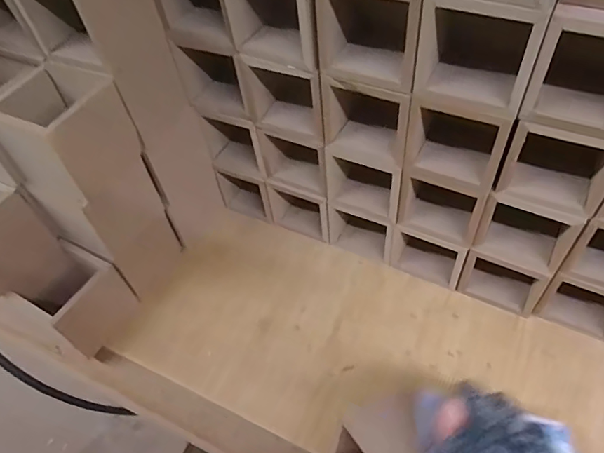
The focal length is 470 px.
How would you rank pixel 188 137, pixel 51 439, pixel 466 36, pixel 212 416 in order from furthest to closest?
1. pixel 51 439
2. pixel 188 137
3. pixel 212 416
4. pixel 466 36

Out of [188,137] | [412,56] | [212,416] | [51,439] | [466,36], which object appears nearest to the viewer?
[412,56]

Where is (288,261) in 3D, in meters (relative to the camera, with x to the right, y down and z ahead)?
(-0.012, 0.034, 0.444)

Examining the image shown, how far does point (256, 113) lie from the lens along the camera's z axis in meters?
0.370

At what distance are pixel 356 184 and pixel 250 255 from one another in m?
0.129

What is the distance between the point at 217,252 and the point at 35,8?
0.771 ft

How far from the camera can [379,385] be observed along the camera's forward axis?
1.158ft

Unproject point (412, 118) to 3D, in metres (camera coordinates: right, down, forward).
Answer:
(0.071, -0.068, 0.297)

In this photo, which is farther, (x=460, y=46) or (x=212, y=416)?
(x=212, y=416)

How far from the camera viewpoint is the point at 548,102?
0.861 feet

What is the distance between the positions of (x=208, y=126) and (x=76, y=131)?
13.5 centimetres

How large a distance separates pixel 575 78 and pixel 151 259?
1.165 ft

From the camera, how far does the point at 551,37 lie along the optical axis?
0.742ft

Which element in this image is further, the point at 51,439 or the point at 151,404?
the point at 51,439

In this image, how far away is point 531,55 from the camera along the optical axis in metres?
0.234

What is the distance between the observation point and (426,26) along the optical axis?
253mm

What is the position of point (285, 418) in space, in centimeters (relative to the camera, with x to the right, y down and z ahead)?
(-1.1, 14.5, 34.4)

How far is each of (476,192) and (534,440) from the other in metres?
0.157

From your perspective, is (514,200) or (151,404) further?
(151,404)

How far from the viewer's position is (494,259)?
35.2 centimetres

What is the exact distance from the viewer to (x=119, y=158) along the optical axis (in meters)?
0.343

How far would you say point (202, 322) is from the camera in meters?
0.400

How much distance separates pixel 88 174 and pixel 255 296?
170 mm
